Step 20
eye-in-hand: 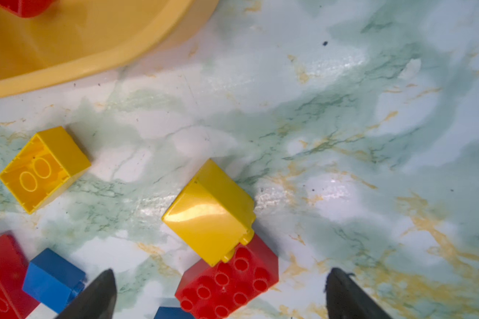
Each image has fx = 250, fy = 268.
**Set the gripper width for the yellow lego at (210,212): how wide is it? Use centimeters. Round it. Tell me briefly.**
Looks like 4 centimetres.

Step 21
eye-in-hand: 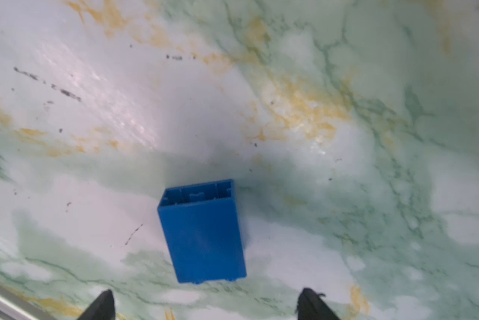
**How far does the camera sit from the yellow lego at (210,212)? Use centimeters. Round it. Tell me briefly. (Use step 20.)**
It's roughly 13 centimetres from the lens.

